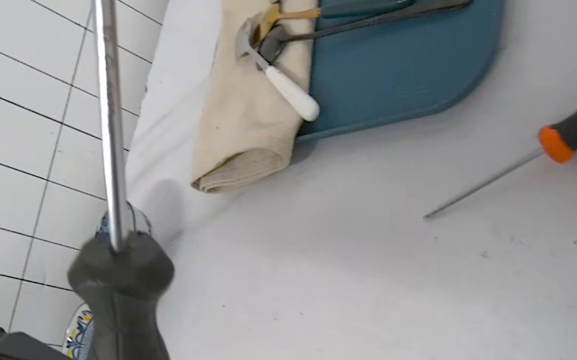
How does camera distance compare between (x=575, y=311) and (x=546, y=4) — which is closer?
(x=575, y=311)

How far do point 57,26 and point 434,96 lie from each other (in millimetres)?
574

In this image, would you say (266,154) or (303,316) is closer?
(303,316)

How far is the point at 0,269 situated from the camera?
641 millimetres

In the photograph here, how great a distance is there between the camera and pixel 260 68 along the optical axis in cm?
50.0

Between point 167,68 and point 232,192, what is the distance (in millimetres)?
294

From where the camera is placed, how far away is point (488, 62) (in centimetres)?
33.9

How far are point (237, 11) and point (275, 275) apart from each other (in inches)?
11.27

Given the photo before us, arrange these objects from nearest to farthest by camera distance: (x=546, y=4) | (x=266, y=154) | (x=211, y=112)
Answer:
(x=546, y=4)
(x=266, y=154)
(x=211, y=112)

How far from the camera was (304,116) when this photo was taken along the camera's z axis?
427mm

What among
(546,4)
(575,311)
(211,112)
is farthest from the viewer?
(211,112)

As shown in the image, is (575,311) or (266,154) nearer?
(575,311)

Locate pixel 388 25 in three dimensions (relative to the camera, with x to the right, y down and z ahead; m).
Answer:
(0.069, -0.105, 0.415)

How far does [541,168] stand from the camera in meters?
0.302

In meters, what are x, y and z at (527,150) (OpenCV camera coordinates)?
(0.126, -0.012, 0.311)

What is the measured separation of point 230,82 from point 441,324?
12.57 inches

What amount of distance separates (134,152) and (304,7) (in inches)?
13.73

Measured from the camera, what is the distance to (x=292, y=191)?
43.6 cm

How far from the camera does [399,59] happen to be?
39.6cm

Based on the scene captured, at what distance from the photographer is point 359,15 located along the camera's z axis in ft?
1.420

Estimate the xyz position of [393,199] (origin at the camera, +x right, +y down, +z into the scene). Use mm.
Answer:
(67, 14, 361)

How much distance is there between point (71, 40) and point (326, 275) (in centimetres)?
55.7

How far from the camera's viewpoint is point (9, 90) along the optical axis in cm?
65.9
